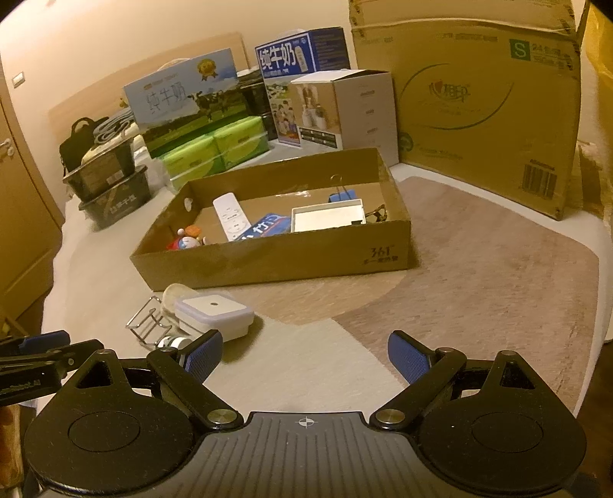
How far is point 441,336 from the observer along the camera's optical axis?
23.4 centimetres

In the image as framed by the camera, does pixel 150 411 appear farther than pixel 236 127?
No

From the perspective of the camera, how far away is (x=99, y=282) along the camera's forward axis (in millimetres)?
404

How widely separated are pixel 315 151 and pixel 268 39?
56.56 inches

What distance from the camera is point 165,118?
539 mm

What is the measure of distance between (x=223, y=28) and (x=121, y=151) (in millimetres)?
1545

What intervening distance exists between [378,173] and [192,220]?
326 millimetres

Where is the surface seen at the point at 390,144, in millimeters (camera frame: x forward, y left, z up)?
(468, -151, 217)

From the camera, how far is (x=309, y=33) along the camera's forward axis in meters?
0.404

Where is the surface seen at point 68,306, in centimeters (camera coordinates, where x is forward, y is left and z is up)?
(37.4, 42.3, -7.2)

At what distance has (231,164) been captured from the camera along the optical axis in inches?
25.04

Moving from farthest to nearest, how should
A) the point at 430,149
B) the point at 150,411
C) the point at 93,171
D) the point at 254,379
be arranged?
1. the point at 93,171
2. the point at 430,149
3. the point at 254,379
4. the point at 150,411

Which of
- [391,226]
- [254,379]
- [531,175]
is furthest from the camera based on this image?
[531,175]

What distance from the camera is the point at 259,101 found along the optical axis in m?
0.676

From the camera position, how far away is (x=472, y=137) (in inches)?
13.88

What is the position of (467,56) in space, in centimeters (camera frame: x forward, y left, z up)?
(27.3, -22.5, 29.2)

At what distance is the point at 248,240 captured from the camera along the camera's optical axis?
0.284 meters

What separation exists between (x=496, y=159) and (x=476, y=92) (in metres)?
0.106

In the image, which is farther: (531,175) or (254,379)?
(531,175)

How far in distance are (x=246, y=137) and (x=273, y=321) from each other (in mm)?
509

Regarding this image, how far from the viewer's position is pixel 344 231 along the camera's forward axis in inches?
10.68

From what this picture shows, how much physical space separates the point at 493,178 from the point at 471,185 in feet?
0.151

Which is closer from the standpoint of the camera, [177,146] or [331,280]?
[331,280]
